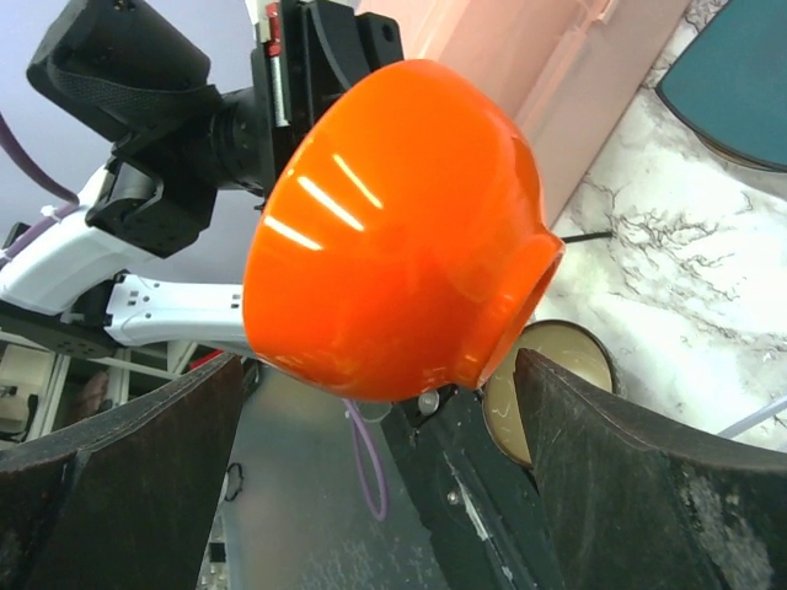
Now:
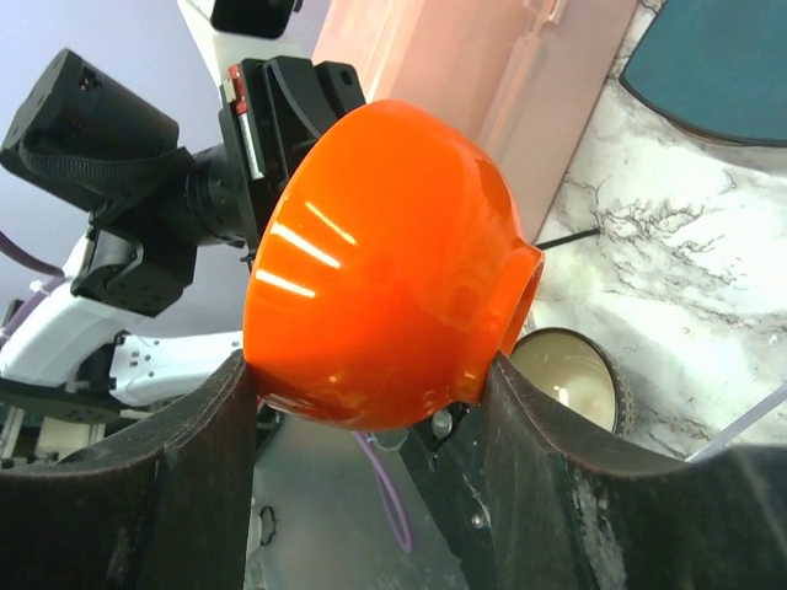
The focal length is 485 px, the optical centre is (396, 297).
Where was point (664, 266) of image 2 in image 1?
[671, 276]
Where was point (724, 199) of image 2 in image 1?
[739, 220]
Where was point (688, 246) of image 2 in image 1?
[697, 260]
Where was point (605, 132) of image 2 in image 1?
[631, 139]
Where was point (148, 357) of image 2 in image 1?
[146, 298]
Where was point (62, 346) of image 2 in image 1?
[65, 272]
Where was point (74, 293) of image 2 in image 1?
[88, 222]
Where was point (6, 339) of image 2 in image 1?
[7, 261]
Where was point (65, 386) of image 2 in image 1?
[61, 316]
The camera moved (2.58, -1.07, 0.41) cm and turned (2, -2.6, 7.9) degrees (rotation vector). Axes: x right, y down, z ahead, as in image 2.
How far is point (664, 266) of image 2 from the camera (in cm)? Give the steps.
Same point in image 1: (671, 276)
Lens distortion: small
Without the rotation = (671, 276) rotated by (-2, 2.6, -7.9) degrees = (696, 252)
Disparity in x = 696 - 664 = 32 px
Pixels from centre = 696 - 396 = 300 px
Depth = (focal length * move right - pixels from centre * move ahead) / disparity = (485 * 2.58 - 300 * 0.41) / 32 = (1251.3 - 123) / 32 = 1128.3 / 32 = 35.3 cm
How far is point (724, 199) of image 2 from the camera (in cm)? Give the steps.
Same point in image 1: (739, 220)
Lens distortion: small
Without the rotation = (739, 220) rotated by (-2, 2.6, -7.9) degrees = (757, 186)
Disparity in x = 757 - 724 = 33 px
Pixels from centre = 757 - 396 = 361 px
Depth = (focal length * move right - pixels from centre * move ahead) / disparity = (485 * 2.58 - 361 * 0.41) / 33 = (1251.3 - 148.01) / 33 = 1103.29 / 33 = 33.4 cm
